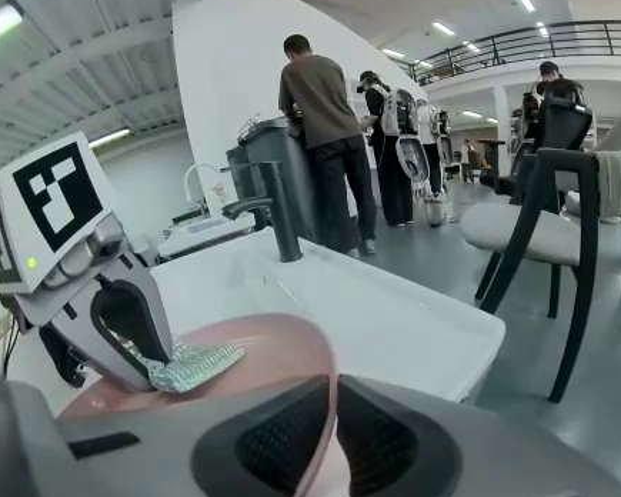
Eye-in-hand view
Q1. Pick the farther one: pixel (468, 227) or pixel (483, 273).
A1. pixel (483, 273)

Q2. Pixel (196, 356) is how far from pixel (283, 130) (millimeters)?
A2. 1444

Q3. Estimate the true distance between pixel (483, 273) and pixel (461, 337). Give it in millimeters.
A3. 1234

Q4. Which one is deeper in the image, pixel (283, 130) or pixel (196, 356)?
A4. pixel (283, 130)

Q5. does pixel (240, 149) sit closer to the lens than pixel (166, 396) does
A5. No.

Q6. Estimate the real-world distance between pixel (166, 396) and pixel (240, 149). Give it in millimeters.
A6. 1866

